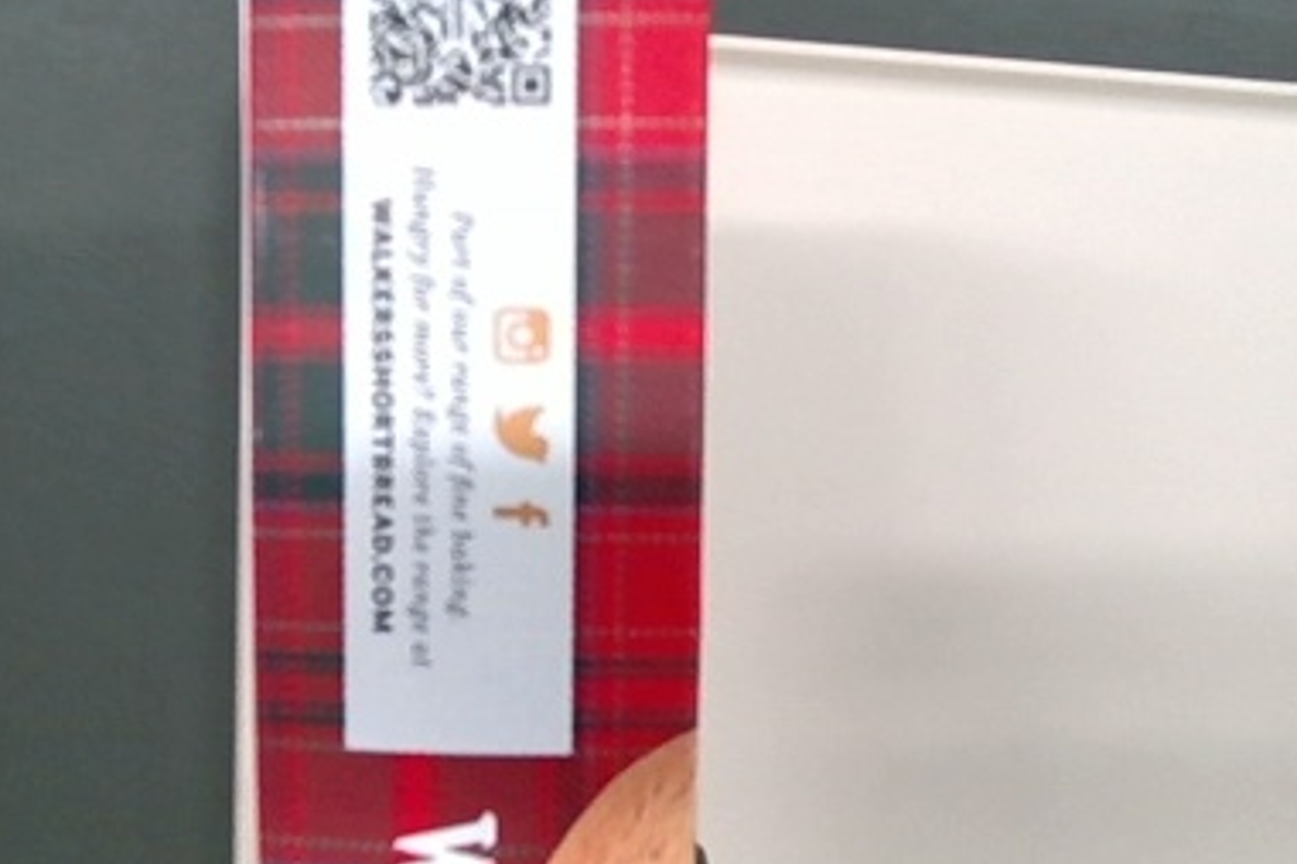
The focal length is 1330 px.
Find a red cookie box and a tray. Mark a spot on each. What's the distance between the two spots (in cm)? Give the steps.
Red cookie box: at (479, 455), depth: about 11.2 cm
Tray: at (1162, 558), depth: about 38.0 cm
Offset in the image plane: about 17.6 cm
Depth offset = 38.0 - 11.2 = 26.8 cm
Straight-line distance = sqrt(offset in the image plane^2 + depth offset^2) = sqrt(17.6^2 + 26.8^2) = 32.1 cm
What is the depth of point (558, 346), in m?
0.111
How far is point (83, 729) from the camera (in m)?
0.351
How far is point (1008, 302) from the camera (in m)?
0.364
